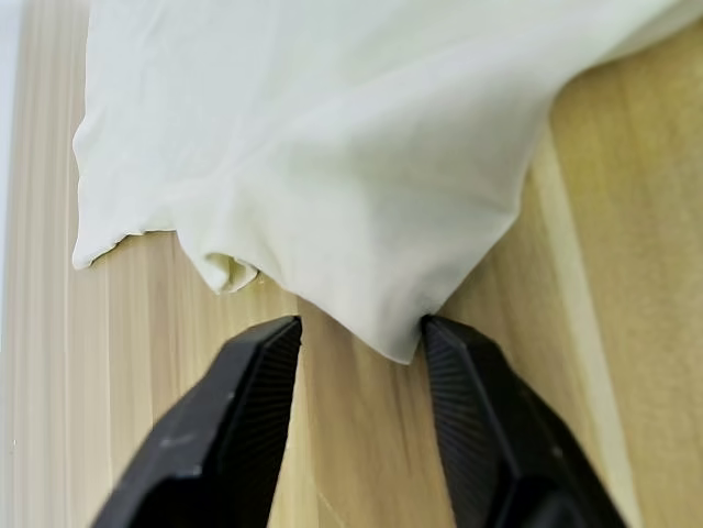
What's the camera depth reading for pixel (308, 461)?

126 millimeters

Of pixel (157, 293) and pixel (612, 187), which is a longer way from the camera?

pixel (157, 293)

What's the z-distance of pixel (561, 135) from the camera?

82 millimeters

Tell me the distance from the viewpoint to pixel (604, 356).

79 millimeters

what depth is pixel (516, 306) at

87 millimeters

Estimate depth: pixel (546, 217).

84 millimeters

